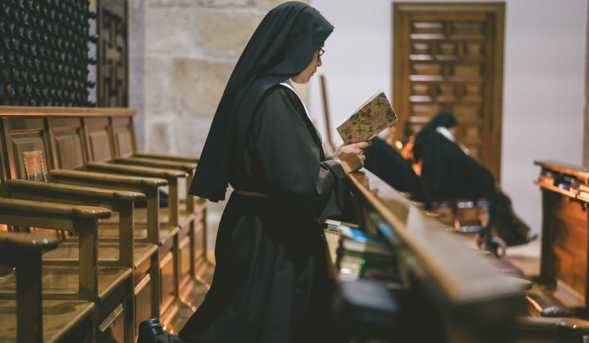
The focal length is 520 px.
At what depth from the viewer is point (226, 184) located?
2150 millimetres

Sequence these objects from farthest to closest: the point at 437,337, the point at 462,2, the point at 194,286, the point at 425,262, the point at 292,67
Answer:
the point at 462,2, the point at 194,286, the point at 292,67, the point at 437,337, the point at 425,262

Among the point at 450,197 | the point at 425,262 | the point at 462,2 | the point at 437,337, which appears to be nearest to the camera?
the point at 425,262

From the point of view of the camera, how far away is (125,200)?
2.42 meters

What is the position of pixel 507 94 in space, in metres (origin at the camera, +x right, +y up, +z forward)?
(3.13, 1.14, 7.60)

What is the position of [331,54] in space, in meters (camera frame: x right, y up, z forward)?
(0.54, 1.71, 7.63)

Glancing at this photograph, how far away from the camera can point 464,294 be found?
794mm

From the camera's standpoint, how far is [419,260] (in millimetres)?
958

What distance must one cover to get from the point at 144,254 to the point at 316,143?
127cm

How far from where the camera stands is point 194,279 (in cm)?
446

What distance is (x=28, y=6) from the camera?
3196 millimetres

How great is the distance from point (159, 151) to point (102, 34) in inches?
57.9

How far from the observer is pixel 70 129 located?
3499 millimetres

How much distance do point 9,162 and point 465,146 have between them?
6.50 meters

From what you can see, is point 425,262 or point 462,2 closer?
point 425,262

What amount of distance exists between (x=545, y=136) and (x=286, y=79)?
6626 millimetres

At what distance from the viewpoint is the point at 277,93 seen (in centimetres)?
207

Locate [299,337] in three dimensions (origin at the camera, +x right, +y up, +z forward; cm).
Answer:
(2, -69, 215)

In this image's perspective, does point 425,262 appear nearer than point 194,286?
Yes

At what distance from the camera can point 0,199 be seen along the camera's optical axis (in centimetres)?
199

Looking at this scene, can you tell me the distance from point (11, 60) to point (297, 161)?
2055mm

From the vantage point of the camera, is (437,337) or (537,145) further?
(537,145)

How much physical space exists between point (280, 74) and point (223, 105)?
0.28 metres
